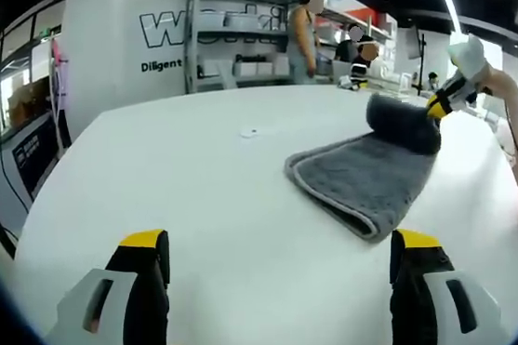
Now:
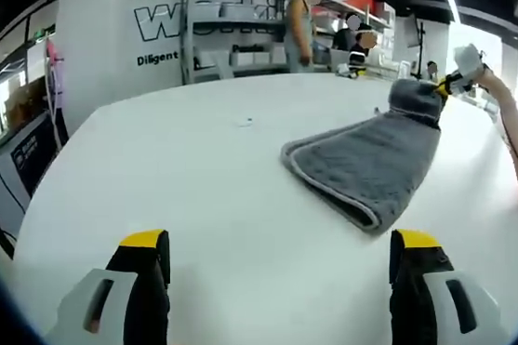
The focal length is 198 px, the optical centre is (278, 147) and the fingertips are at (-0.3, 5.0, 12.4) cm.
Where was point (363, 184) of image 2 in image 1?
[362, 195]
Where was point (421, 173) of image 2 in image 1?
[419, 185]
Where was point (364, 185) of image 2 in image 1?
[363, 196]
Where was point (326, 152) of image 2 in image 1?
[328, 165]
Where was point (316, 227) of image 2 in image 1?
[317, 235]
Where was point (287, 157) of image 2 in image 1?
[291, 169]
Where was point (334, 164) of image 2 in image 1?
[335, 176]
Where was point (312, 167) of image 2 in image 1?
[315, 179]
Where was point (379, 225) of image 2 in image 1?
[378, 234]
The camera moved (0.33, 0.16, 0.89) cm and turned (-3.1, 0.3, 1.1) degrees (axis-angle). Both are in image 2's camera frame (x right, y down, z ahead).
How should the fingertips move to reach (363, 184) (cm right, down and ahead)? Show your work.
Same point in image 1: (362, 195)
Lens distortion: small
Corrected for the turn = (362, 195) rotated by (3.1, -0.3, -1.1) degrees = (361, 182)
Disparity in x = 361 - 363 = -2 px, too small to triangulate
Estimated depth ≈ 19.9 cm
Right of the camera ≈ 9.2 cm
Down from the camera ≈ 4.0 cm
From the fingertips = (right, down, depth) - fingertips = (9.2, 4.0, 19.9) - (-0.3, 5.0, 12.4) = (9.5, -1.0, 7.5) cm
Is that point where the fingertips would close? no
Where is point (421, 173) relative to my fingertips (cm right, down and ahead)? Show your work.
Same point in image 1: (419, 185)
Lens distortion: too large to triangulate
Estimated depth ≈ 22.4 cm
Right of the camera ≈ 20.1 cm
Down from the camera ≈ 3.6 cm
From the fingertips = (right, down, depth) - fingertips = (20.1, 3.6, 22.4) - (-0.3, 5.0, 12.4) = (20.4, -1.4, 10.0) cm
Is that point where the fingertips would close? no
